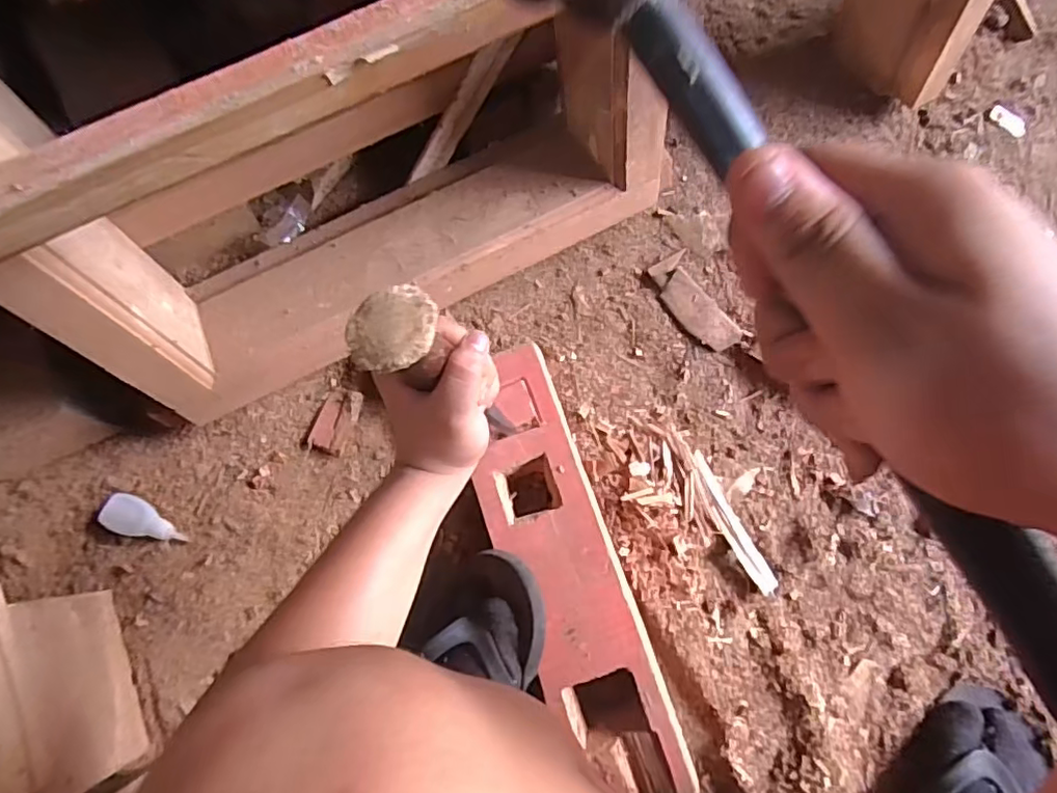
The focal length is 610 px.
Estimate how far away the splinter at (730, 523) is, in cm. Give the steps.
Endpoints: (693, 457), (773, 593)
Actual size ~ 15.2 cm
Size in pixels = sqrt((773 - 693)**2 + (593 - 457)**2) = 158 px
Distance = focal length * actual size / size in pixels = 610 * 15.2 / 158 = 58.7 cm
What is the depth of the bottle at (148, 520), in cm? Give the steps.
Endpoints: (99, 510), (188, 540)
Actual size ~ 9.0 cm
Size in pixels = sqrt((188 - 99)**2 + (540 - 510)**2) = 94 px
Distance = focal length * actual size / size in pixels = 610 * 9.0 / 94 = 58.4 cm
